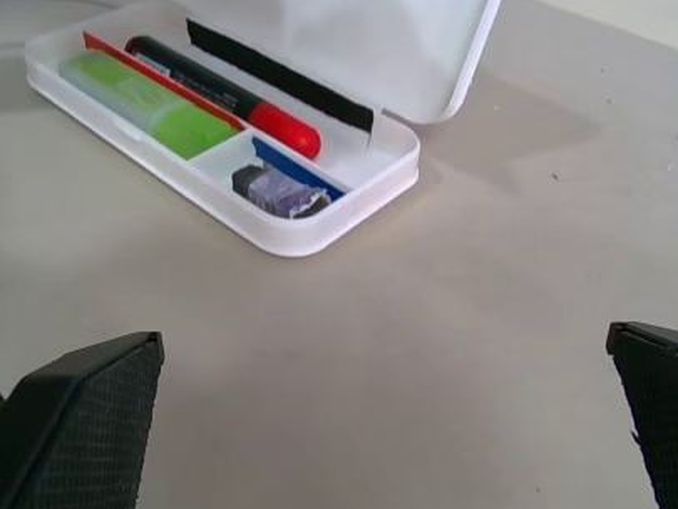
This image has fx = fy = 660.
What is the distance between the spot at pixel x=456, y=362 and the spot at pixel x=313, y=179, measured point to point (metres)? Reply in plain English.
About 0.096 m, straight-line.

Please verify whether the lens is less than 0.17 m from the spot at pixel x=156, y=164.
no

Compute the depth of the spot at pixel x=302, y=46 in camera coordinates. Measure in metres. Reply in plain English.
The spot at pixel x=302, y=46 sits about 0.320 m away.

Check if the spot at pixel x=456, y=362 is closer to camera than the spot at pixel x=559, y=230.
yes

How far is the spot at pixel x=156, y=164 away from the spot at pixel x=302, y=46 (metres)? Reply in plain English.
Looks like 0.095 m.

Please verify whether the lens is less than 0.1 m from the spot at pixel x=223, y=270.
no

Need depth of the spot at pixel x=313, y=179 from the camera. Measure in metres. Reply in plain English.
The depth is 0.269 m.

